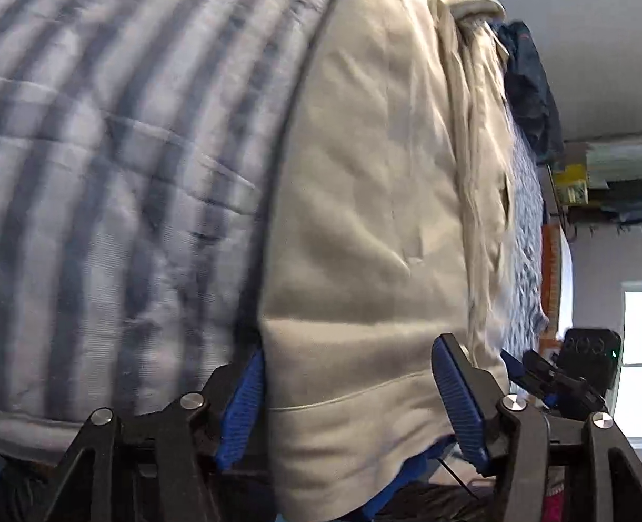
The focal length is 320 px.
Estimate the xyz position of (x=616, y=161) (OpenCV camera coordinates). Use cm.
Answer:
(216.1, -73.4, 157.9)

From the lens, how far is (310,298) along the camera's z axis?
124 mm

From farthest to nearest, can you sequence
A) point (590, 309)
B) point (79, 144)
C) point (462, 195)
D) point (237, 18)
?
point (590, 309), point (462, 195), point (237, 18), point (79, 144)

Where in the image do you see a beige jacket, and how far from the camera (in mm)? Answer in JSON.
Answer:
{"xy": [376, 197], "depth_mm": 150}

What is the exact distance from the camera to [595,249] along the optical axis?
267.9cm

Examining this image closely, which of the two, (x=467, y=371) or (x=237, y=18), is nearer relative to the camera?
(x=467, y=371)

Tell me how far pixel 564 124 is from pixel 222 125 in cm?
286.5

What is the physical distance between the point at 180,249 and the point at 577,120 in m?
2.878

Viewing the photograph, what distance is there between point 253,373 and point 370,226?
0.266ft

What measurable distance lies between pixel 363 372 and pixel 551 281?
197.8 centimetres

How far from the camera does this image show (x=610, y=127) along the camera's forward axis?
1674mm

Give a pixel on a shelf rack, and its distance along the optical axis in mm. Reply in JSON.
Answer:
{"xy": [623, 181], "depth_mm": 1717}

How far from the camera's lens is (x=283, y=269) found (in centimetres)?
11.9

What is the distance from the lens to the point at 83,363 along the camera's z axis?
0.082 metres

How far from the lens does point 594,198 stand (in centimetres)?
211.2

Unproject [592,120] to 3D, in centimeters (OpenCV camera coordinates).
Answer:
(209.7, -110.9, 171.2)

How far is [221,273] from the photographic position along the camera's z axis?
12.2 centimetres

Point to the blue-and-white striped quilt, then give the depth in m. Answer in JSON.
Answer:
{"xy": [87, 160], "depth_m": 0.084}

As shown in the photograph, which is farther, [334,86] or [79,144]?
[334,86]

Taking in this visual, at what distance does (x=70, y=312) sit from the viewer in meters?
0.080

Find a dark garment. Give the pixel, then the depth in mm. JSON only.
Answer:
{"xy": [529, 81], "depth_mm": 456}
